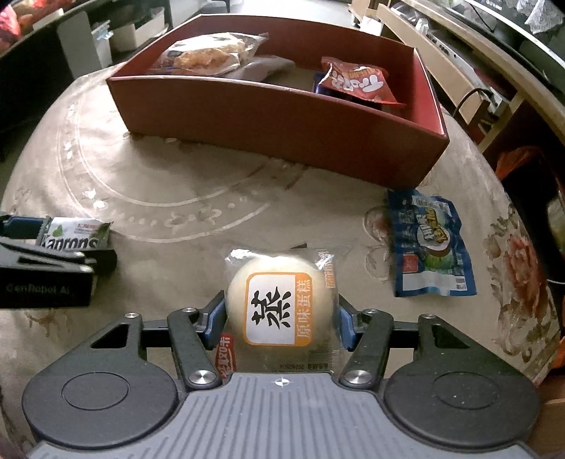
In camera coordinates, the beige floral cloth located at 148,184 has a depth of 19.0 cm.
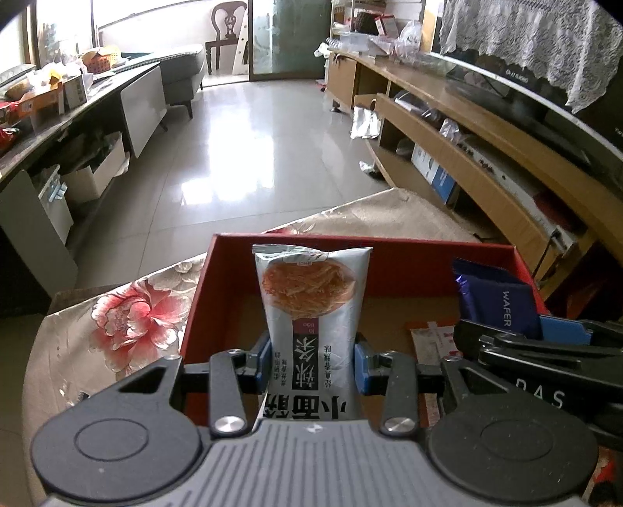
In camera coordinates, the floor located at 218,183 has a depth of 89.4 cm.
